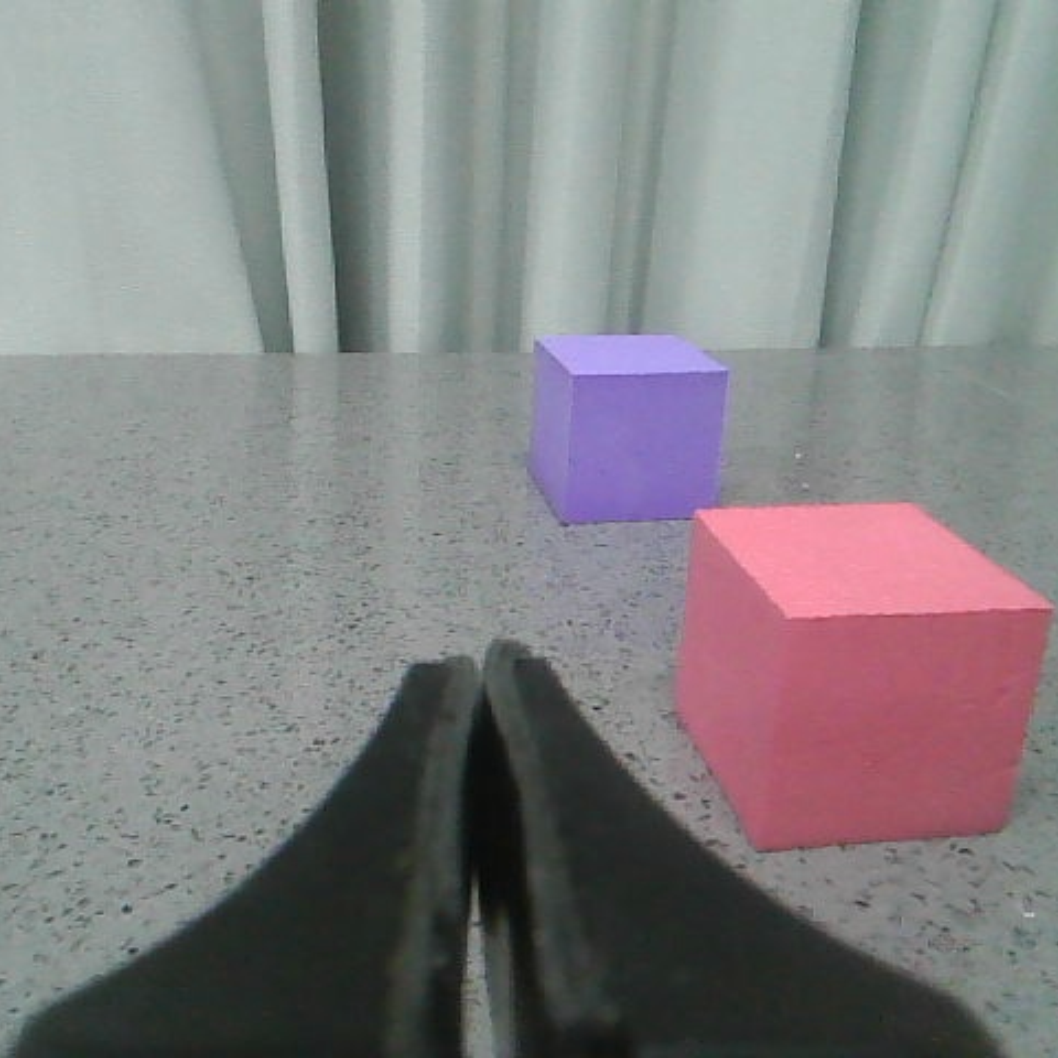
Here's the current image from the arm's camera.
Query: which of the pink-red block and the purple cube does the camera see from farther away
Answer in a sentence.
Result: Of the pink-red block and the purple cube, the more distant from the viewpoint is the purple cube.
Query: How broad is the purple cube? Answer in a sentence.
Result: The span of the purple cube from edge to edge is 0.077 meters.
Query: Estimate, in the real 3D scene, the distance from the pink-red block at 862,655 to the purple cube at 629,406. Answer in a sentence.
Result: Measured in 3D, the distance from the pink-red block at 862,655 to the purple cube at 629,406 is 0.185 meters.
Query: Quick one: is the pink-red block under 0.18 meters wide?
Result: Yes.
